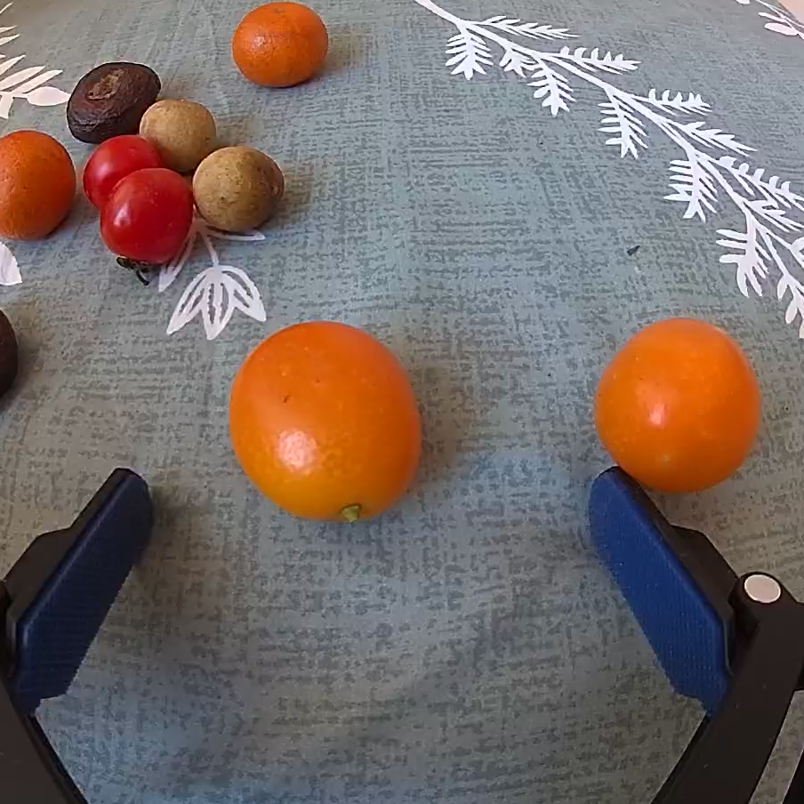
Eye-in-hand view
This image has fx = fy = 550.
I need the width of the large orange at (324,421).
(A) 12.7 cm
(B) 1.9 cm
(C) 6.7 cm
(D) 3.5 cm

(D)

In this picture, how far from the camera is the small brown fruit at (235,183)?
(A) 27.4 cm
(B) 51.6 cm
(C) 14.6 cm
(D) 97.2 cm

(C)

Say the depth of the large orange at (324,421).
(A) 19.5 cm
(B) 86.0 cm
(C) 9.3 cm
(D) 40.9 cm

(C)

